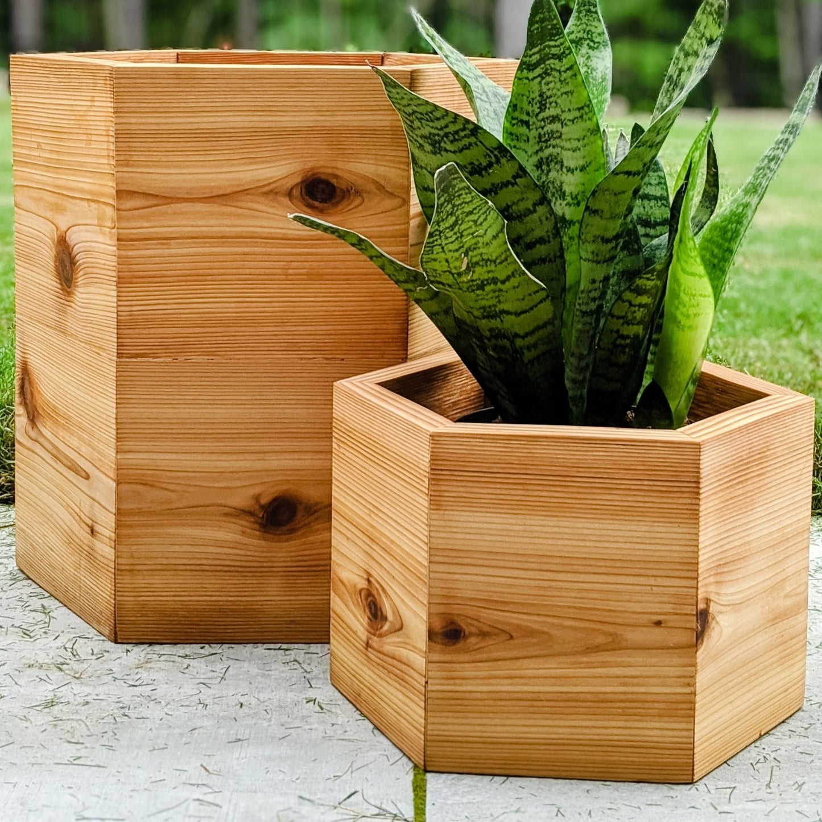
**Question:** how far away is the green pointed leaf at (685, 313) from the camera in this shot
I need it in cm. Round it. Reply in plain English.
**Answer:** From where the picture was taken, the green pointed leaf at (685, 313) is about 97 centimetres away.

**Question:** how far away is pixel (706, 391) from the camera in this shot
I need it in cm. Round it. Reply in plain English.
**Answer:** From where the picture was taken, pixel (706, 391) is about 107 centimetres away.

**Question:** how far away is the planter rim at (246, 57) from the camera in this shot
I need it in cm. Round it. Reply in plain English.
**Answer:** From where the picture was taken, the planter rim at (246, 57) is about 130 centimetres away.

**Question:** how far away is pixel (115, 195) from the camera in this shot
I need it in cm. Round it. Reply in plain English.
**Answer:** From where the picture was taken, pixel (115, 195) is about 108 centimetres away.

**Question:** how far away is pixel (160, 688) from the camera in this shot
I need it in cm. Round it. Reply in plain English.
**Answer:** From where the picture was taken, pixel (160, 688) is about 108 centimetres away.

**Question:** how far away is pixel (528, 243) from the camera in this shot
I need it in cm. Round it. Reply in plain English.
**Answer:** From where the picture was taken, pixel (528, 243) is about 98 centimetres away.

